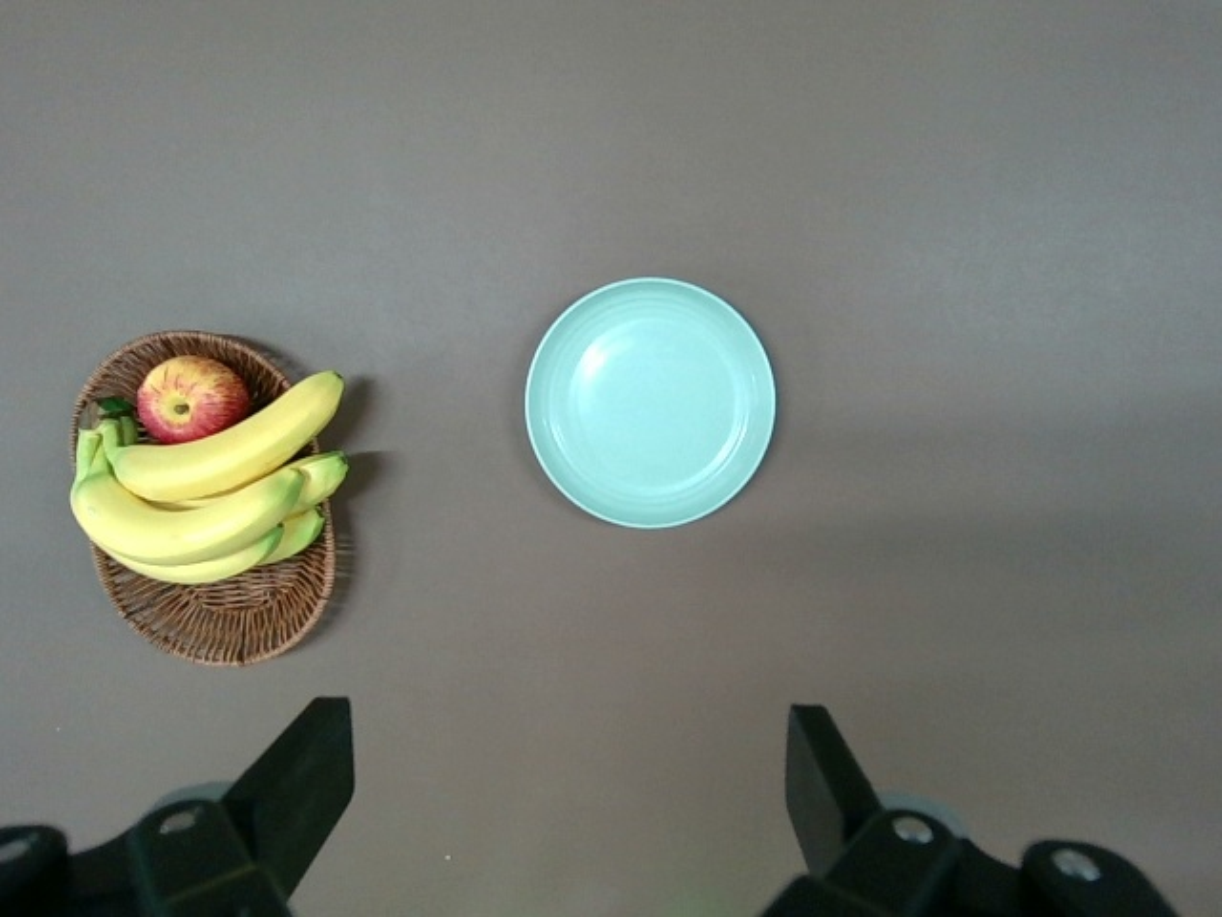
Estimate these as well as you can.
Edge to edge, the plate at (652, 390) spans 198 millimeters.
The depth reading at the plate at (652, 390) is 607 millimeters.
